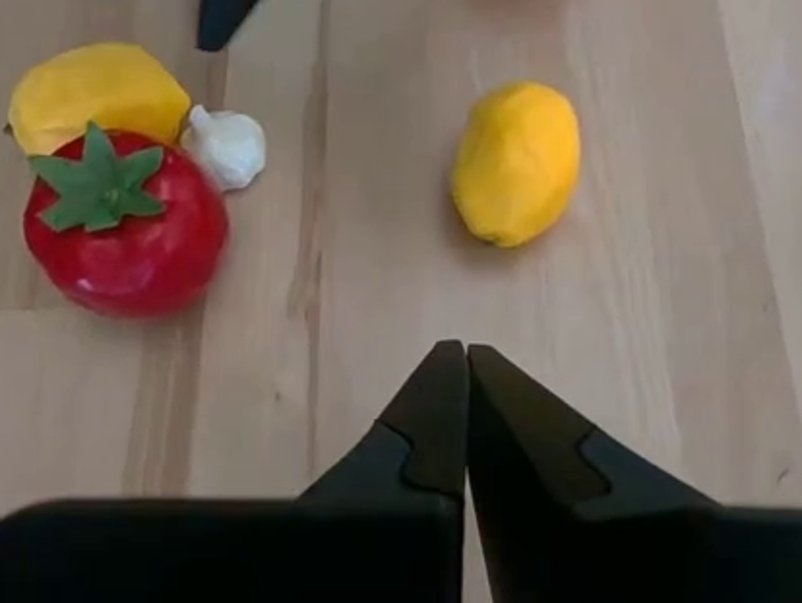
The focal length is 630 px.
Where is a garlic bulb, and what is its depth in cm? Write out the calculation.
Pixel: (225, 146)
Endpoints: (192, 110), (256, 174)
Apparent size = √((256 − 192)² + (174 − 110)²) = 91 px
Actual size ≈ 3.6 cm
Depth = focal length × actual size / apparent size = 630 × 3.6 / 91 = 24.9 cm
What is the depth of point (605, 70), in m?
0.289
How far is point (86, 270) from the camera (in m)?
0.204
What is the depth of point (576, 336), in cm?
25.1
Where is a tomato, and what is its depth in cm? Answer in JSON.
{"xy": [126, 216], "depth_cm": 20.6}
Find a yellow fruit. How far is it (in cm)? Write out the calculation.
Pixel: (518, 161)
Endpoints: (493, 241), (544, 86)
Apparent size = √((544 − 493)² + (241 − 86)²) = 163 px
Actual size ≈ 6.2 cm
Depth = focal length × actual size / apparent size = 630 × 6.2 / 163 = 24.0 cm
